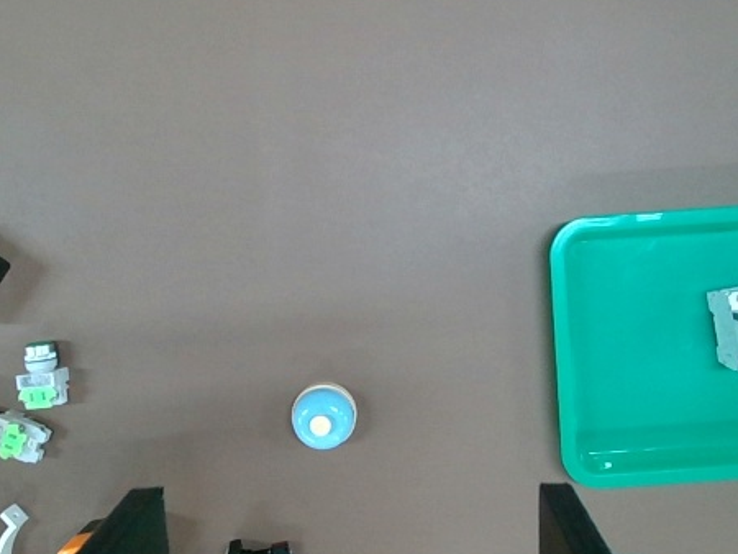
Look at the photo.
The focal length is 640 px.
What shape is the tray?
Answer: It looks rectangular with rounded corners, though part of it is out of view.
How far into the scene is the green tray at (669, 395), counting from the camera? In millimetres, please. Just the number.
Answer: 622
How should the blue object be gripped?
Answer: Gently, by its opposite sides.
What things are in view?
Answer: There is a green tray with a grey part in it, a round blue object with a white spot, two small grey and green parts, and some partly visible items at the edges.
Depth to point (425, 194), please. In millimetres, please. Just the number.
Answer: 622
